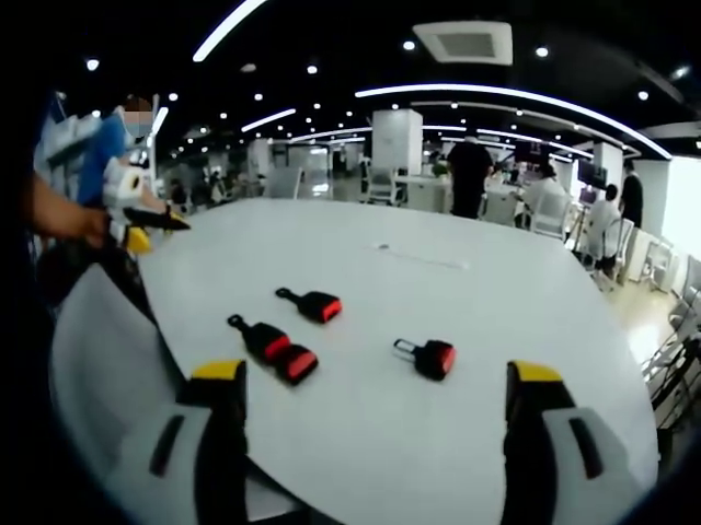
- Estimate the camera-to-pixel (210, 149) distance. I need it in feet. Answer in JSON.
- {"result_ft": 15}
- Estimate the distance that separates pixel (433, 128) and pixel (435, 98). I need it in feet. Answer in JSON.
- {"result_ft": 4}
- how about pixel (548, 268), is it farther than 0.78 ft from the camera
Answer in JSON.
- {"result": true}
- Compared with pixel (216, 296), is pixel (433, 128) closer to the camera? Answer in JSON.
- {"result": false}
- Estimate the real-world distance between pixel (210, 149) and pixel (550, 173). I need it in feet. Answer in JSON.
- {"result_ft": 23}
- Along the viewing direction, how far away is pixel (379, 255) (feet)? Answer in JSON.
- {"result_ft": 2}
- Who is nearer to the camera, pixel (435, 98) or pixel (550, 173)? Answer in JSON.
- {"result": "pixel (550, 173)"}
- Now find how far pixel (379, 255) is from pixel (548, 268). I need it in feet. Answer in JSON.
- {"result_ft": 2}
